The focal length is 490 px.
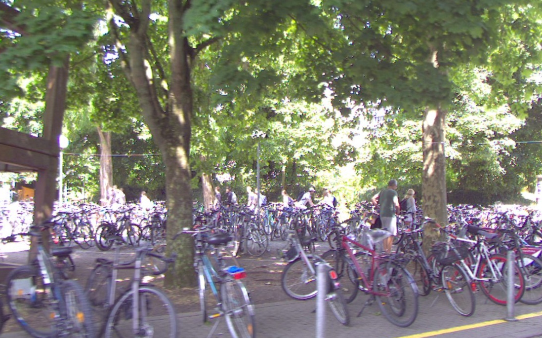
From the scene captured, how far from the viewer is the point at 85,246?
13152mm

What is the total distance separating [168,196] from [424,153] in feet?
18.1

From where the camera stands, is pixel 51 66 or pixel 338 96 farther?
pixel 338 96

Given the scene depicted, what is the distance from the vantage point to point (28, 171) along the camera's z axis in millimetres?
8496

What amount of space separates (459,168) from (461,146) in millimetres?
5029

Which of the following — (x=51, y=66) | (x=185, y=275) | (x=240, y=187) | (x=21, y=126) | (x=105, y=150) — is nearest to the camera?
(x=51, y=66)

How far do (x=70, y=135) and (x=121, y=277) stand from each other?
23.6 m

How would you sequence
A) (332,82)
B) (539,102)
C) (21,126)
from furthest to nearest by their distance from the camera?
(21,126) → (539,102) → (332,82)

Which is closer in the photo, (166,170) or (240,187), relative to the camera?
(166,170)

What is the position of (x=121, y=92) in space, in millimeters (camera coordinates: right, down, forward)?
(-3654, -1789, 11714)

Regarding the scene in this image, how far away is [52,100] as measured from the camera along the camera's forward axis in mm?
8619

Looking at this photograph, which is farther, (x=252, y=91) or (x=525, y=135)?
(x=525, y=135)

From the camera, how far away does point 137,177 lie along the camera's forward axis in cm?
3422

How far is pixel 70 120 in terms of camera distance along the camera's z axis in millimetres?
29537

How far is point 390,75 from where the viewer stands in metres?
5.27

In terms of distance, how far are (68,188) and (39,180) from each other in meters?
34.9

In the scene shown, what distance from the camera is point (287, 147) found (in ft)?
87.3

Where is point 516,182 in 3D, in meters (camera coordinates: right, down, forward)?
(15.62, 0.91, 32.54)

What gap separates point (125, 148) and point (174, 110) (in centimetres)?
2534

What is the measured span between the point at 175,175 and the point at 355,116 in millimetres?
9250

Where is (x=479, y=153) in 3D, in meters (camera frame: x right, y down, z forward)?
(9.62, -0.67, 23.51)

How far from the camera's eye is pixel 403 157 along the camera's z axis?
2813cm

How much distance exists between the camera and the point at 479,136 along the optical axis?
1023 inches
